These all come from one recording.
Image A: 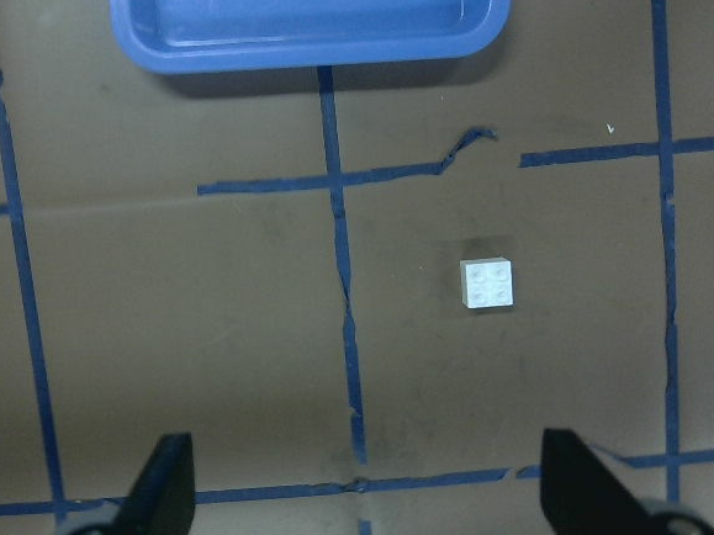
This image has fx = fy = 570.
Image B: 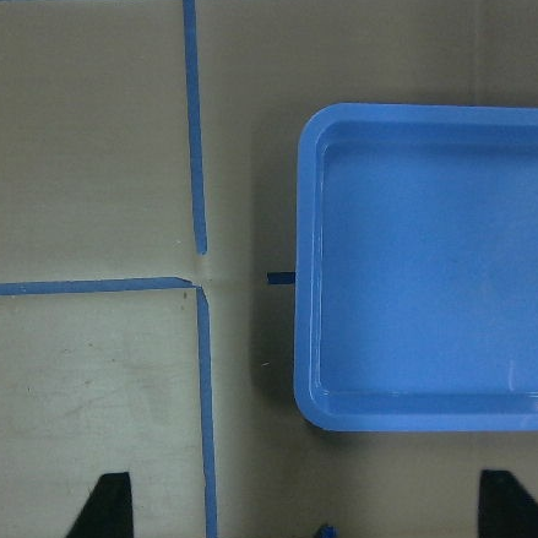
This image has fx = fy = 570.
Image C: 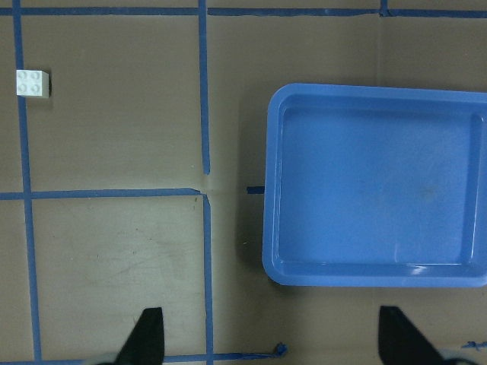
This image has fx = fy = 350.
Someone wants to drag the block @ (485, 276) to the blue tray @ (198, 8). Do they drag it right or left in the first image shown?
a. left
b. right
a. left
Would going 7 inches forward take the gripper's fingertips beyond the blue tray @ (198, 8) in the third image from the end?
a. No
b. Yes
a. No
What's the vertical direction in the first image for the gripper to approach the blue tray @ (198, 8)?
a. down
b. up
b. up
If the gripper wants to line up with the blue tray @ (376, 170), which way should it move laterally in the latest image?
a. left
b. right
b. right
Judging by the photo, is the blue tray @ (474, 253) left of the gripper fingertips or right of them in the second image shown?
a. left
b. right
b. right
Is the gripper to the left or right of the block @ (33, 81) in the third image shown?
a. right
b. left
a. right
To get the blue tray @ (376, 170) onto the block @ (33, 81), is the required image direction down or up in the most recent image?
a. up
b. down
a. up
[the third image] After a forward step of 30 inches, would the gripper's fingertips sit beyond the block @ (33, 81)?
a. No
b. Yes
b. Yes
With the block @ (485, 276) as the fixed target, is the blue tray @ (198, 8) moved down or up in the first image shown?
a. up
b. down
b. down
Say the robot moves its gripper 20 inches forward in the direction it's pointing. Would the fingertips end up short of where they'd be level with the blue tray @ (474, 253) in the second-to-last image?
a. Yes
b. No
b. No
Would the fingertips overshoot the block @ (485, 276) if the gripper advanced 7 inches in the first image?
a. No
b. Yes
a. No
